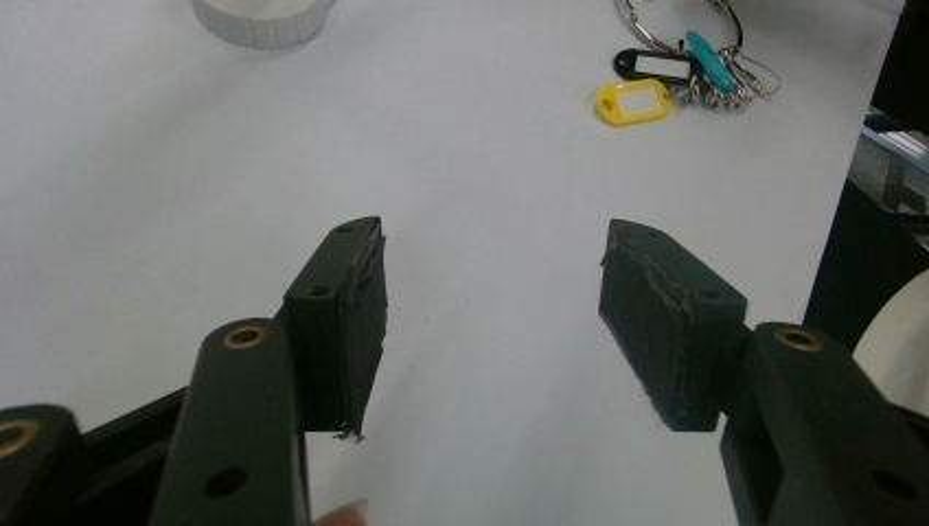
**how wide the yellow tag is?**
Approx. 2.1 cm.

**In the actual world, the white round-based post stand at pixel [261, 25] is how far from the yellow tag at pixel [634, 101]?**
Approx. 18.3 cm.

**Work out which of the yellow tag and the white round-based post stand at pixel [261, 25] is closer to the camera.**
The white round-based post stand.

